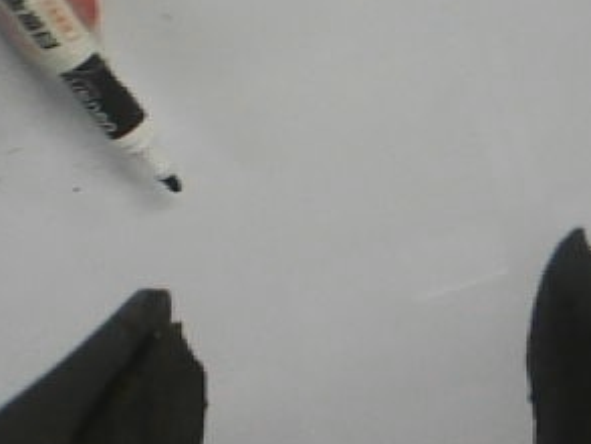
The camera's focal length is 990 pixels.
Prompt: Quick one: point 539,239 nearer the lens than point 130,386? (yes/no)
Response: No.

Prompt: Quick one: point 79,29 nearer the lens than point 3,323? (yes/no)
Response: Yes.

Prompt: Quick one: point 372,299 nearer the lens than point 126,340? (yes/no)
Response: No.

Prompt: Give me the range from the camera to point 499,223. A rough figure will do.
Response: 16 inches.

Prompt: If you stretched a string from point 3,323 straight to point 126,340, how long would it be? A rough figure will do.
Response: 11 inches.

Prompt: I'd like to know the distance between point 372,299 and point 130,386. A rough figure will do.
Response: 12 inches.

Prompt: In the actual world, point 79,29 is how far from point 499,223? A rough figure will do.
Response: 7 inches.

